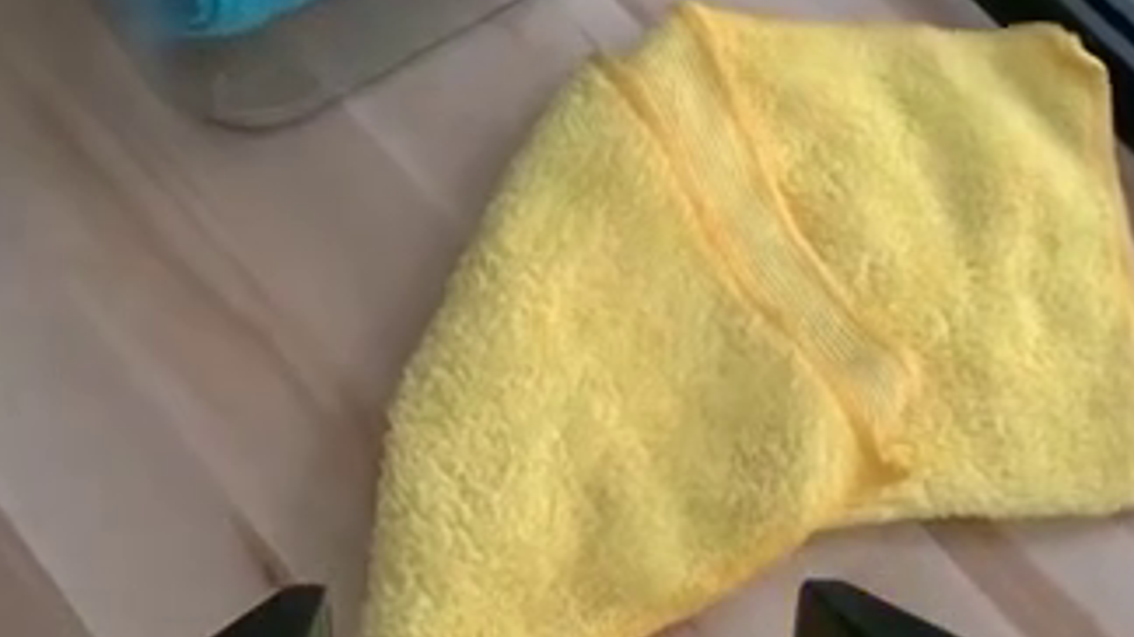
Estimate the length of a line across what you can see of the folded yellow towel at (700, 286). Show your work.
Physical size ≈ 13.9 cm
Endpoints: (611, 54), (800, 547)
Size in the image = √((800 - 611)² + (547 - 54)²) = 528 px
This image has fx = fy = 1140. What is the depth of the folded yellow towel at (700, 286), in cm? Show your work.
Distance from the camera = focal length × physical size / size in the image = 1140 × 13.9 / 528 = 30.0 cm
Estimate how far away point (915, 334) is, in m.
0.301
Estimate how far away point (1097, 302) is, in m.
0.314
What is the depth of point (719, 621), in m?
0.278
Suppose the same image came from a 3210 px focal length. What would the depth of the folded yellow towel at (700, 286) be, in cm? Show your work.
Distance from the camera = focal length × physical size / size in the image = 3210 × 13.9 / 528 = 84.5 cm
